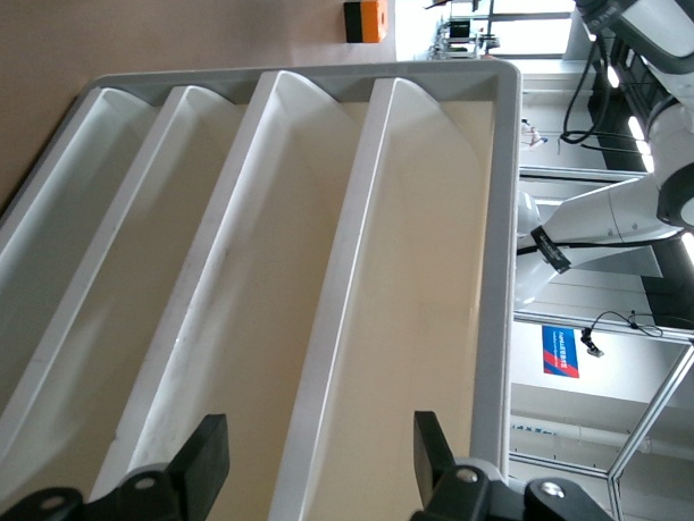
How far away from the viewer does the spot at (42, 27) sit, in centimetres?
27.6cm.
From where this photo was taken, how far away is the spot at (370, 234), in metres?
0.208m.
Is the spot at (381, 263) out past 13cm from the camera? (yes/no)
yes
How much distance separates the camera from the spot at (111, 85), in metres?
About 0.300m.
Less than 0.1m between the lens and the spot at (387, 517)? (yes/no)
no
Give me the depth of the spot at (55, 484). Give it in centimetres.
About 20.5cm.
